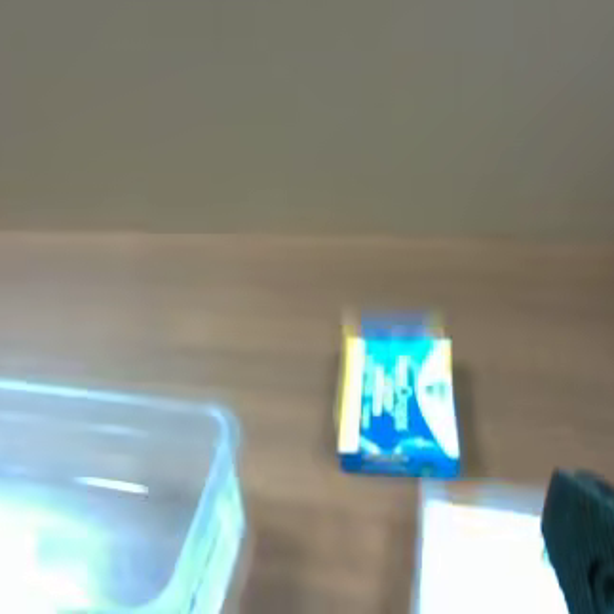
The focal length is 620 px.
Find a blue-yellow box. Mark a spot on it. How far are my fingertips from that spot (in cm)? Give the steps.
Where the fingertips would meet: at (263, 495), depth ≈ 9.5 cm
Blue-yellow box: at (398, 402), depth ≈ 46.0 cm
Forward = object depth - fingertip depth = 46.0 - 9.5 = 36.5 cm
Right of the fingertips ≈ 10.0 cm
Down from the fingertips ≈ 6.4 cm
Distance = √(forward² + right² + down²) = √(36.5² + 10.0² + 6.4²) = 38.4 cm
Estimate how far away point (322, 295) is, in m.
0.611
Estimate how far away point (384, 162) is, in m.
0.615
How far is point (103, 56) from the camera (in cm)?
61.7
